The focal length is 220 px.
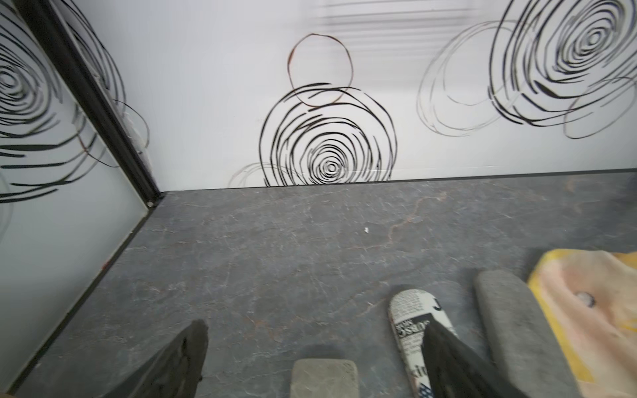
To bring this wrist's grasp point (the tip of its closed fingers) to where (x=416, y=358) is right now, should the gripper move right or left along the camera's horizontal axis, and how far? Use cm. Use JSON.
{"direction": "right", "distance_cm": 10.4}

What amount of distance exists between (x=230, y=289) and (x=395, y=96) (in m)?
0.44

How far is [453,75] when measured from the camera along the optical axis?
0.42 m

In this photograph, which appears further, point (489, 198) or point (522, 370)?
point (489, 198)

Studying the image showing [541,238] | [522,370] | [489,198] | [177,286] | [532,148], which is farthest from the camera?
[532,148]

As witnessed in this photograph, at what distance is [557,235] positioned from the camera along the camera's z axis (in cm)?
37.9

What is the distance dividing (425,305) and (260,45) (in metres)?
0.46

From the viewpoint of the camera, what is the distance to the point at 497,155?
512 mm

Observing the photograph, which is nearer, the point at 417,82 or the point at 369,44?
the point at 369,44

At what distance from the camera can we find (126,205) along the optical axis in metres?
0.47

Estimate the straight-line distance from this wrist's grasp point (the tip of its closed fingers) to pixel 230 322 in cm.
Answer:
25.0

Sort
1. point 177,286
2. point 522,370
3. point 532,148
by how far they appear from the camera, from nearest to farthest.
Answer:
point 522,370 → point 177,286 → point 532,148

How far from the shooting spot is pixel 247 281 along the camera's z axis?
338mm

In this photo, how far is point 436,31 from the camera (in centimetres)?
38.3

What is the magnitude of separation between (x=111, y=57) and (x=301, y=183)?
1.376ft

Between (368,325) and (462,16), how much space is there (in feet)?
1.58

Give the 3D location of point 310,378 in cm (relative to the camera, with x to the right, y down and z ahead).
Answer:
(-0.6, 16.5, 22.1)

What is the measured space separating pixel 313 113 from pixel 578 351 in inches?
19.59

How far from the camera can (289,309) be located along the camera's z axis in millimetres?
303

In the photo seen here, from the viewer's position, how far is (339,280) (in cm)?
33.2

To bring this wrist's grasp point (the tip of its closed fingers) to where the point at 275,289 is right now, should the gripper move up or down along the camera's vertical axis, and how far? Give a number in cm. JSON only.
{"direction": "down", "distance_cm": 7.0}

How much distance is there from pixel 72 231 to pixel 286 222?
0.36 metres

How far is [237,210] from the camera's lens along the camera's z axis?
1.493 ft

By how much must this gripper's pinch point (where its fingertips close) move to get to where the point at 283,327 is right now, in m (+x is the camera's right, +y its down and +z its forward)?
(-0.043, 0.102, 0.192)

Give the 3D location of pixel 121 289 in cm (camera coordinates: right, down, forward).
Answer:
(-29.5, 12.4, 33.5)

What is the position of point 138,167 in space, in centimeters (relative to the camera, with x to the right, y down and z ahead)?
(-39.4, -7.0, 49.1)

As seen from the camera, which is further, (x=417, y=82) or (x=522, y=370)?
(x=417, y=82)
